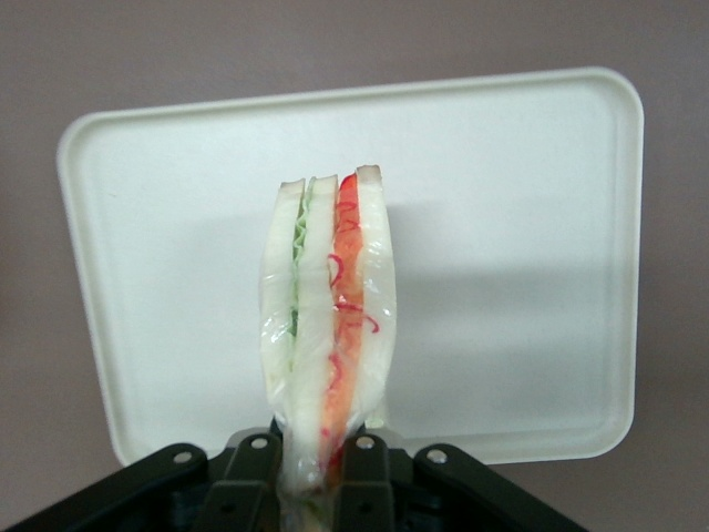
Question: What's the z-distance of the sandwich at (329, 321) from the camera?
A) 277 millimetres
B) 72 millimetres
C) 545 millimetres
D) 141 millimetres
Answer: D) 141 millimetres

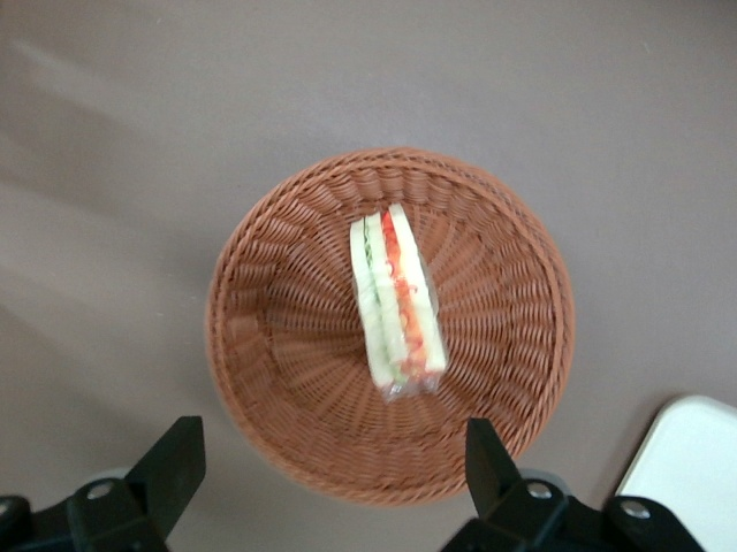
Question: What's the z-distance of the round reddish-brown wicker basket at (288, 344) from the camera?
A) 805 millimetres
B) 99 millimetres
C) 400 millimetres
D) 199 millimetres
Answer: C) 400 millimetres

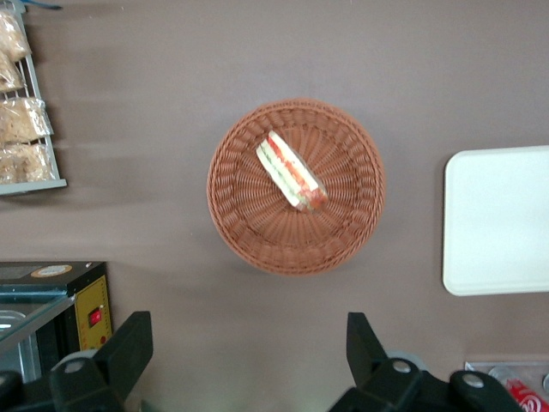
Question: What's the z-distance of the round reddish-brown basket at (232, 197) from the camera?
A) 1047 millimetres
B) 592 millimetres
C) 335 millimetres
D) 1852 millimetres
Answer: B) 592 millimetres

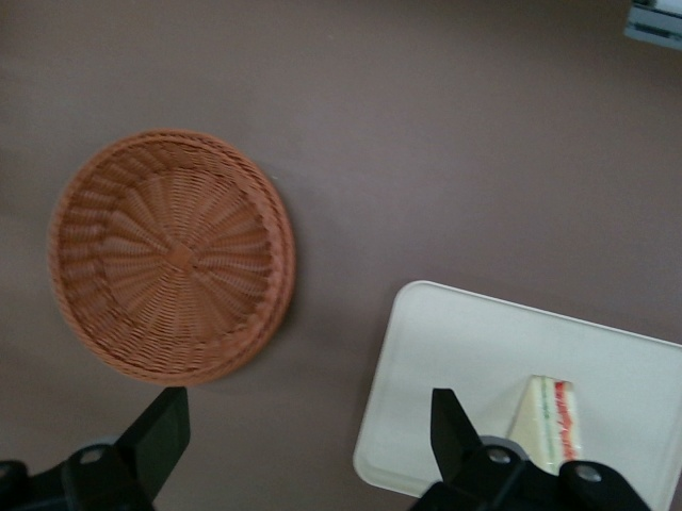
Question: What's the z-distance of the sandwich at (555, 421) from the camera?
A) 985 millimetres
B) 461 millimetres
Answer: B) 461 millimetres

